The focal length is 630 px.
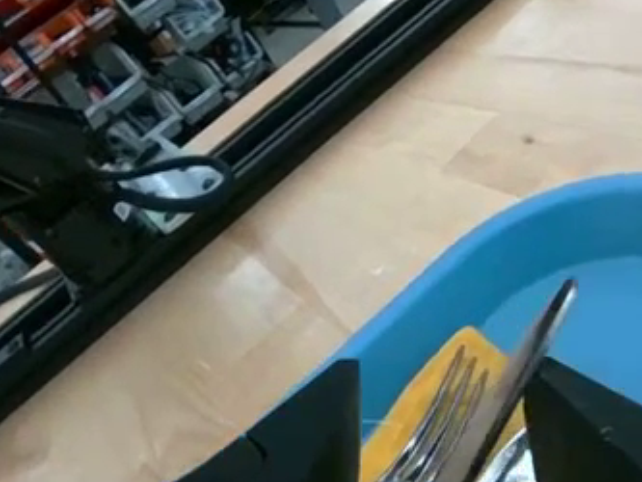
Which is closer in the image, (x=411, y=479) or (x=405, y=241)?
(x=411, y=479)

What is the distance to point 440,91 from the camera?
37.4 cm

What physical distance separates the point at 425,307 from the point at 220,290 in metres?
0.156

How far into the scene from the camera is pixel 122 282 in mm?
372

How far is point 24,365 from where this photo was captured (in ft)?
1.183

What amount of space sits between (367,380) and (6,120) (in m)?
0.227

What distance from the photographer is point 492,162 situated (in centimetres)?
29.0

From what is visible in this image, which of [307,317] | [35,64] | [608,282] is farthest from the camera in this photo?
[35,64]

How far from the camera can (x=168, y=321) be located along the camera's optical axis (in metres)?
0.346

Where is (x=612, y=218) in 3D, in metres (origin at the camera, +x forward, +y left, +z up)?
(0.200, -0.097, 0.007)

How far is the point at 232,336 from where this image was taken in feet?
0.989

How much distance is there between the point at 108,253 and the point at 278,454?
32.4 cm

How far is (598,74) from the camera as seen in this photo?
0.973 feet

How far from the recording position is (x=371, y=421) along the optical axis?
20.4 cm

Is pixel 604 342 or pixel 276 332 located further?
pixel 276 332

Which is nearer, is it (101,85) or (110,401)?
(110,401)

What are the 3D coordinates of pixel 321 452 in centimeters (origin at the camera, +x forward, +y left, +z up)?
(6.9, 0.0, -2.4)

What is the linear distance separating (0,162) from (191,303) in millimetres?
115

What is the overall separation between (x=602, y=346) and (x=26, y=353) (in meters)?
0.309

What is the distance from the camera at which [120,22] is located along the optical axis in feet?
6.016

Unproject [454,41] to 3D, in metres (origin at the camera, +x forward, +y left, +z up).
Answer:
(0.418, -0.090, 0.133)

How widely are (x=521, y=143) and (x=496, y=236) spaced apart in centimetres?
9.1

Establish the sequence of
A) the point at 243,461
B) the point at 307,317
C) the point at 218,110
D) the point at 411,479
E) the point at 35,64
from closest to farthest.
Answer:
1. the point at 243,461
2. the point at 411,479
3. the point at 307,317
4. the point at 35,64
5. the point at 218,110
